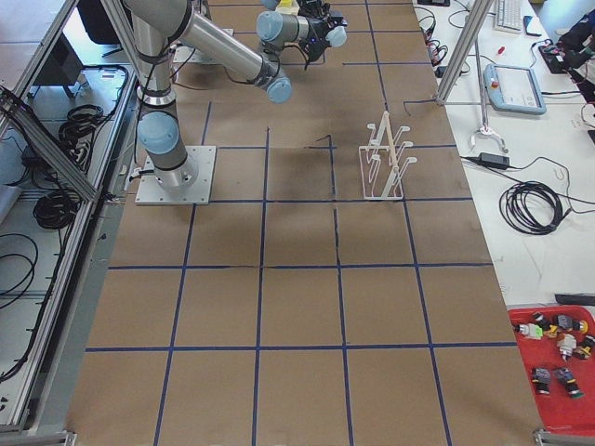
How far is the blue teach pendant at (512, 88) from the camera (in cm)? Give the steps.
True span ≈ 22.5 cm
Edges: (486, 86), (539, 91)
Span in pixels = √((539 − 486)² + (91 − 86)²) = 53 px
Focal length ≈ 340 px
Depth = focal length × true span ÷ span in pixels = 340 × 22.5 ÷ 53 = 144.3 cm
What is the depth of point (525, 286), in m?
1.098
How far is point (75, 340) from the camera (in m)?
1.729
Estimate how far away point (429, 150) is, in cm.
127.9
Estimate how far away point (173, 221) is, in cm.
114.5
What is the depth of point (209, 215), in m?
1.158
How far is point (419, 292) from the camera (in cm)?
101.7
